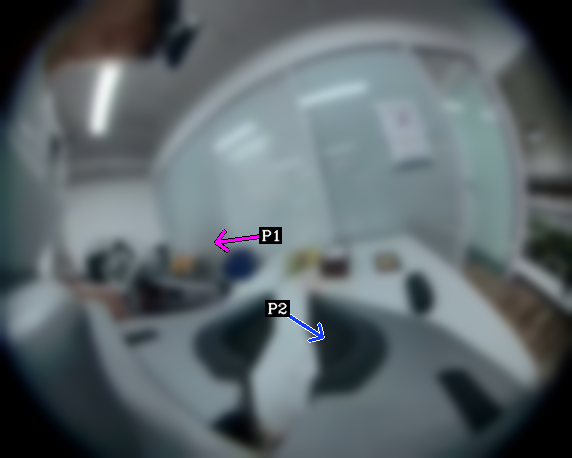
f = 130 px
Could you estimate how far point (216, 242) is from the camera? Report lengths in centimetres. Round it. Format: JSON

{"value_cm": 158}

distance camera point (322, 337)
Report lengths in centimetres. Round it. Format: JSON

{"value_cm": 8}

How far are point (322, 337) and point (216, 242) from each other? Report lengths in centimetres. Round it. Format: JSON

{"value_cm": 177}

